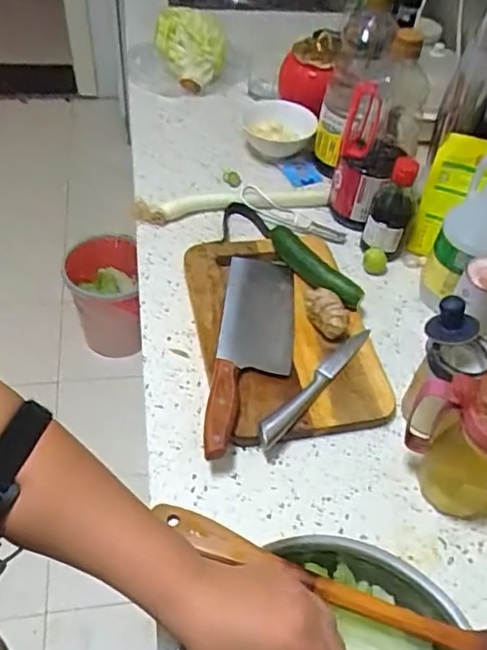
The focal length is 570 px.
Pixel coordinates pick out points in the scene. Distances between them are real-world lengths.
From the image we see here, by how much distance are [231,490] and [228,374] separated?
0.123 m

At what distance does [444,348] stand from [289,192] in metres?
0.412

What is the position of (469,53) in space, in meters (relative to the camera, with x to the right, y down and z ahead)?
(0.276, -0.332, 0.720)

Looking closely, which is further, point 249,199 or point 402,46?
point 249,199

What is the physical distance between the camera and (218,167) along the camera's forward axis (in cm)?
91.1

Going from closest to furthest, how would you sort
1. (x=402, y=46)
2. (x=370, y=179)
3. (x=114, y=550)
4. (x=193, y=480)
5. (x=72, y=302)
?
(x=114, y=550) < (x=193, y=480) < (x=402, y=46) < (x=370, y=179) < (x=72, y=302)

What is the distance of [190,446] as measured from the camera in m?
0.603

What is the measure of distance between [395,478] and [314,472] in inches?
3.39

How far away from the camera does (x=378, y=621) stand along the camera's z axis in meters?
0.429

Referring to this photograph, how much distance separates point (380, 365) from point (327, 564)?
0.265 meters

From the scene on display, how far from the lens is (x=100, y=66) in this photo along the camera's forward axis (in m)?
2.335

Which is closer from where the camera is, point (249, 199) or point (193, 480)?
point (193, 480)

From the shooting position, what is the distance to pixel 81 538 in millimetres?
354

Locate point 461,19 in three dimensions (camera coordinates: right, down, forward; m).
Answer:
(0.357, -0.499, 0.967)

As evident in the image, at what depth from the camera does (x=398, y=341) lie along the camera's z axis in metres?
0.715

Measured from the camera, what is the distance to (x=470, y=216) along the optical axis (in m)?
0.662

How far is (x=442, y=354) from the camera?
567 mm

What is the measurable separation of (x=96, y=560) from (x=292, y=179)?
71.7 centimetres

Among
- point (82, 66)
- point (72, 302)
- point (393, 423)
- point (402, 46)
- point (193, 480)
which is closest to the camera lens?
point (193, 480)

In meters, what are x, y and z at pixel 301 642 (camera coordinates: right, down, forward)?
(0.036, 0.195, 0.342)

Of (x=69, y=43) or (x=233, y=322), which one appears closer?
(x=233, y=322)

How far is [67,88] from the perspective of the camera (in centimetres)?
236.8

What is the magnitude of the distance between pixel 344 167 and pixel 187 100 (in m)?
0.363
